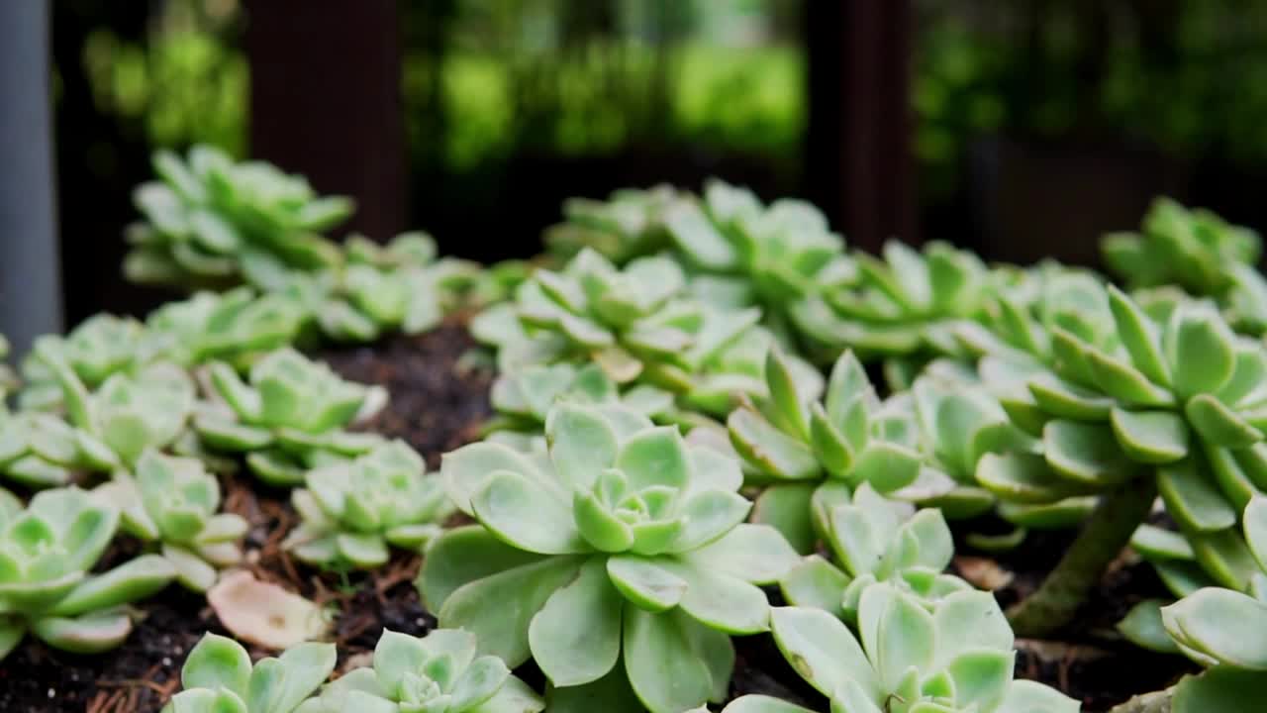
**Would you mind estimating how wide the echeveria rosette near (605, 560) is? I need it in centimeters.**
Around 8.8 cm across.

**What's the depth to the succulent stem? I need it in centimeters.**
Close to 59.7 cm.

**what depth is the echeveria rosette near (605, 560) at
I need it in centimeters.**
The depth is 53.4 cm.

**Before the grasp: does the succulent stem fit within a 3 cm grip aperture? Write 1 for yes and 0 for no.**
1

